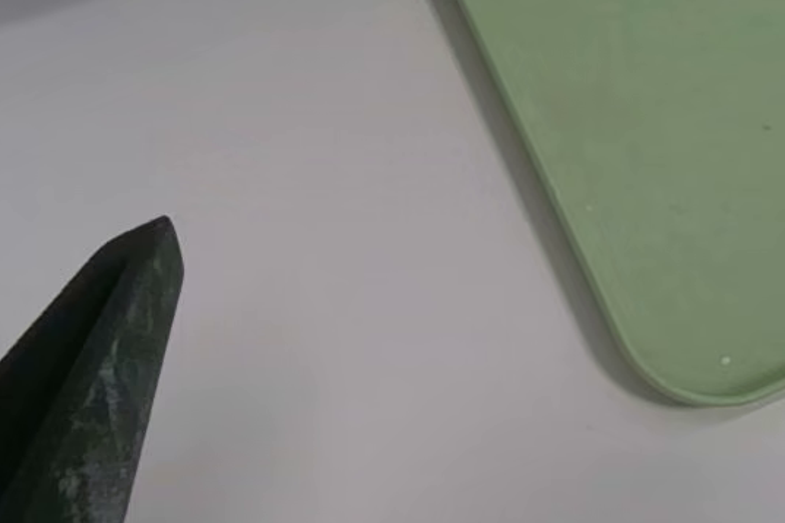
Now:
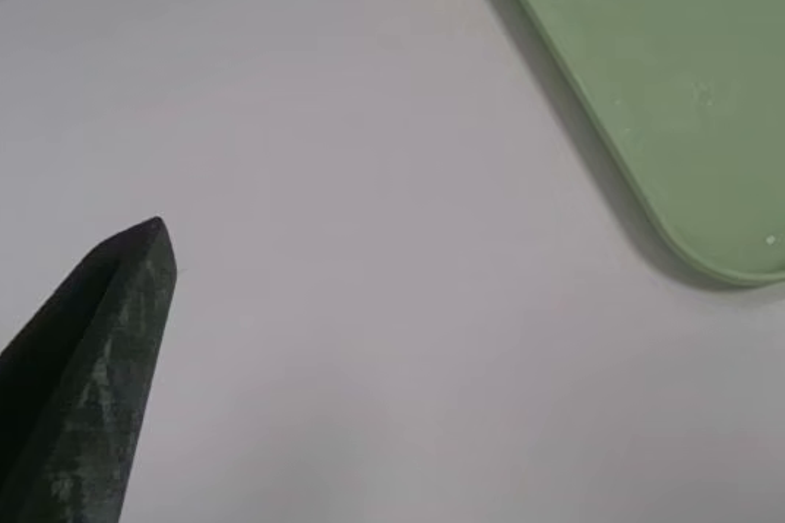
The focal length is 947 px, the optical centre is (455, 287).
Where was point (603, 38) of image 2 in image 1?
[580, 142]
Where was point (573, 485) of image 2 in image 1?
out of view
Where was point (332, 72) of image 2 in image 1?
[309, 149]
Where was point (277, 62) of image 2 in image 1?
[254, 132]
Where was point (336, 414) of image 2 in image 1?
[284, 501]
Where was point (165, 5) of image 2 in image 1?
[146, 62]
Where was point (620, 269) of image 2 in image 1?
[577, 377]
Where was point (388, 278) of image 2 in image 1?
[347, 366]
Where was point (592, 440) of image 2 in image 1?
out of view
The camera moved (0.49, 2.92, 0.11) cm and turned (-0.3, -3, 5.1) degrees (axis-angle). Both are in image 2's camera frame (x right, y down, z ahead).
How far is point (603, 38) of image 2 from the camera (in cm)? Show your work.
Same point in image 1: (580, 142)
Lens distortion: small
Without the rotation = (580, 142) rotated by (0.3, 3, -5.1) degrees = (617, 123)
Shift in y = 123 − 38 = 85 px
Pixels from centre = 123 − 287 = -164 px
Depth = (focal length × move down − pixels from centre × move ahead) / shift = (947 × 2.92 − (-164) × 0.11) / 85 = (2765.24 − (-18.04)) / 85 = 2783.28 / 85 = 32.7 cm
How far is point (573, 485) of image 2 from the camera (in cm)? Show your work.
Same point in image 1: out of view, so can't triangulate
Estimated depth ≈ 28.7 cm
